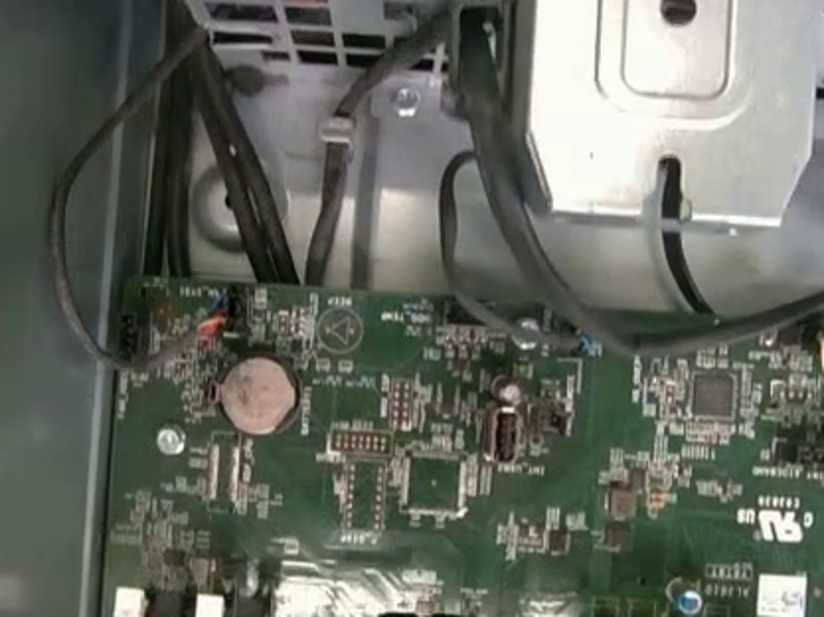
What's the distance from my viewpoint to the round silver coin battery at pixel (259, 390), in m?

About 0.208 meters.

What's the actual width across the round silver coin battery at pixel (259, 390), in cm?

About 2.0 centimeters.

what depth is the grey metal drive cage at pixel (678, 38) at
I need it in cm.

About 13.1 centimeters.

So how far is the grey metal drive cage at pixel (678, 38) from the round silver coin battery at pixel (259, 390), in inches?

About 5.1 inches.

